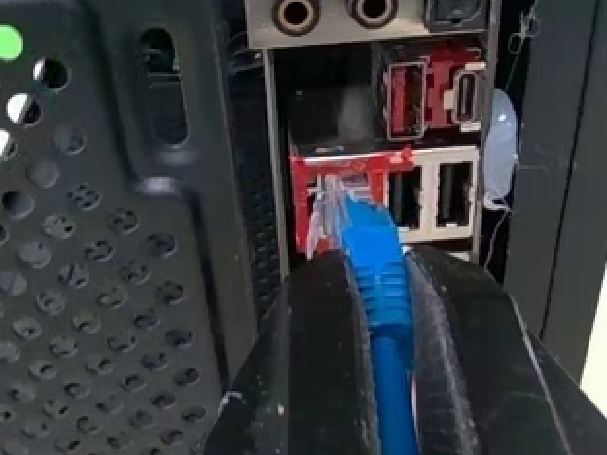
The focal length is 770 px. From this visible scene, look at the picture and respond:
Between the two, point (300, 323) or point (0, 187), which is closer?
point (300, 323)

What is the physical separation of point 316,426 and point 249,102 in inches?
2.73

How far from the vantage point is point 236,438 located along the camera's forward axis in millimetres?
66

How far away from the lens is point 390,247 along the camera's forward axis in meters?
0.10

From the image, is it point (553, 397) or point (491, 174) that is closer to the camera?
point (553, 397)

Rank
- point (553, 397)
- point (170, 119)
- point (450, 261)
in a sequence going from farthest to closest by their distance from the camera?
point (170, 119) > point (450, 261) > point (553, 397)

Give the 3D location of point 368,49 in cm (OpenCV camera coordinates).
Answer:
(1.1, -2.9, 12.3)

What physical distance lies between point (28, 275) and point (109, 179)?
23 millimetres

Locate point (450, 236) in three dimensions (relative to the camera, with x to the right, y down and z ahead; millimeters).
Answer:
(26, 1, 135)

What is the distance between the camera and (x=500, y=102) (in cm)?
12.1

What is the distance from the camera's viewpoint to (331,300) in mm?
78

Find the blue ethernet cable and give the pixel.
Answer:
(390, 321)

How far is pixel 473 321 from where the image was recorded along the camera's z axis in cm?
7.6

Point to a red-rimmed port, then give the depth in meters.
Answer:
(335,189), 0.122 meters

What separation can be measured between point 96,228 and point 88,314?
0.061 feet

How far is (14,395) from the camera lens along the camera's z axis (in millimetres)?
142

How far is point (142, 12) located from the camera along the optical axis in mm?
105

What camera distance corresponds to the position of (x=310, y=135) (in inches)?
4.88

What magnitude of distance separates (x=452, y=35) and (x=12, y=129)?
6.8 cm
